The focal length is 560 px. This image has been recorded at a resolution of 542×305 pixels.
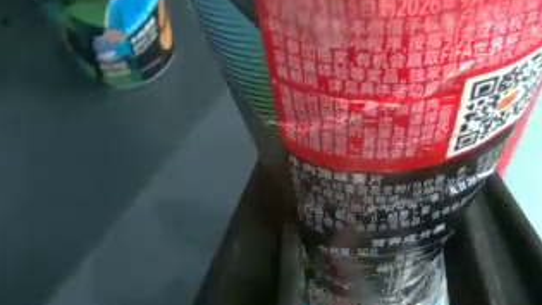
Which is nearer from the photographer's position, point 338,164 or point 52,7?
point 338,164

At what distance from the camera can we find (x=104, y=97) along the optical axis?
0.372 metres

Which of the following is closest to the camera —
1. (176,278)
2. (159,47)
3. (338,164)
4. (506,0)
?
(506,0)

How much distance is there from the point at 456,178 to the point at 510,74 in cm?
1.9

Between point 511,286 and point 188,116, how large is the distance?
0.294 m

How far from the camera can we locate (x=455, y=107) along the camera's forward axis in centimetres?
6.2

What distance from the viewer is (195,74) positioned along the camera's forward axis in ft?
1.257

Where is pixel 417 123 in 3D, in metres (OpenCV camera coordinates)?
(0.017, -0.003, 0.063)

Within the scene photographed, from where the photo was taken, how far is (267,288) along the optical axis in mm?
85

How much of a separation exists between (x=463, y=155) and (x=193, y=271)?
9.50 inches

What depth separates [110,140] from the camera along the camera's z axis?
0.351 m

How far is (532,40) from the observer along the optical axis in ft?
0.186

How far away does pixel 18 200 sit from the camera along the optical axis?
1.082 feet

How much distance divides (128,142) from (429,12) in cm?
31.5

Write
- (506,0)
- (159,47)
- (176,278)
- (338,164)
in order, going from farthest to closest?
(159,47) → (176,278) → (338,164) → (506,0)

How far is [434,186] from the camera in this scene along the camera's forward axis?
0.075 meters

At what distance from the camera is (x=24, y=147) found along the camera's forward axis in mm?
352

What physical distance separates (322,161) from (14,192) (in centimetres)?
30.2

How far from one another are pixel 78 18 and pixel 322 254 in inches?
11.39

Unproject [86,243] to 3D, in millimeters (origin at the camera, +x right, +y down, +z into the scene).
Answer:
(-98, 49, 310)

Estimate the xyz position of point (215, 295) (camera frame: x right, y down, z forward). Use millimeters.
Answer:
(-8, 21, 81)

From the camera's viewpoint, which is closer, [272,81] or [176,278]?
[272,81]
